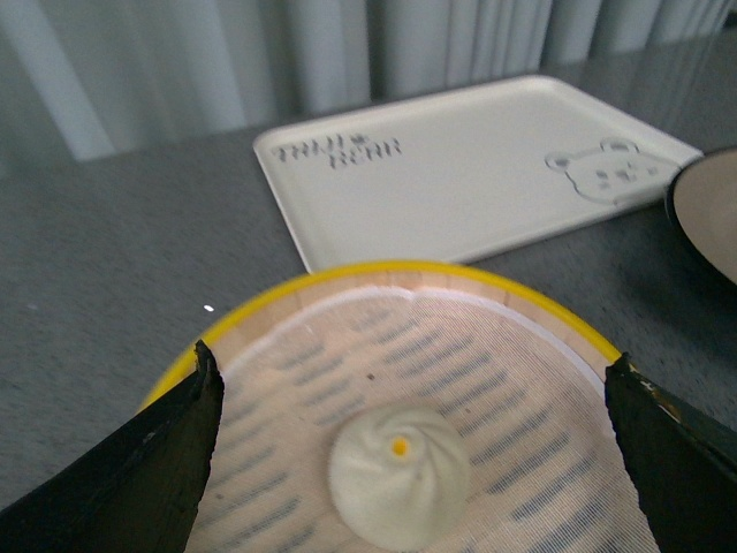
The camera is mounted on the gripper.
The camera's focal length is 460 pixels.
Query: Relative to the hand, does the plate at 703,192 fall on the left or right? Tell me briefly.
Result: Right, I think.
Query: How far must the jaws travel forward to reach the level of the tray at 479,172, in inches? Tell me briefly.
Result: About 14.1 inches, forward only.
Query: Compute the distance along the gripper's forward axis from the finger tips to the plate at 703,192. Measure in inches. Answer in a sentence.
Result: I'd say 9.4 inches.
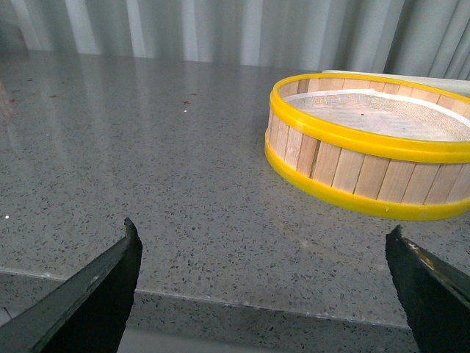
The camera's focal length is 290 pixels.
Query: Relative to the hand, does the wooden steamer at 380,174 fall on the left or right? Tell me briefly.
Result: Right, I think.
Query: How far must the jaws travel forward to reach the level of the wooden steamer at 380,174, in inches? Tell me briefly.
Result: About 4.5 inches, forward only.
